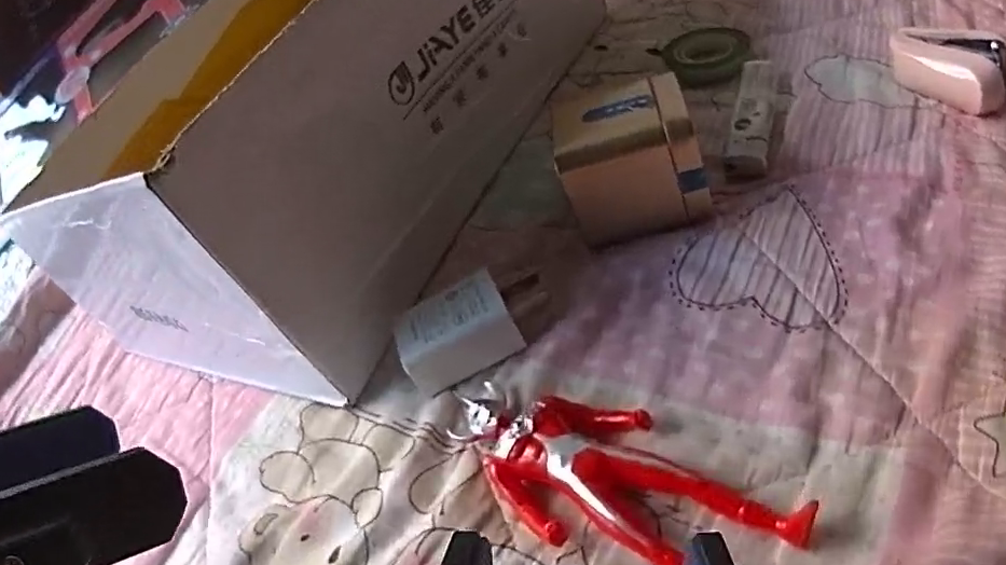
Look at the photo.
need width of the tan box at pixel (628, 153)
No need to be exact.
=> approximately 5cm
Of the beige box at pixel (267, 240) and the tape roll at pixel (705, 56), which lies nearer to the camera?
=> the beige box
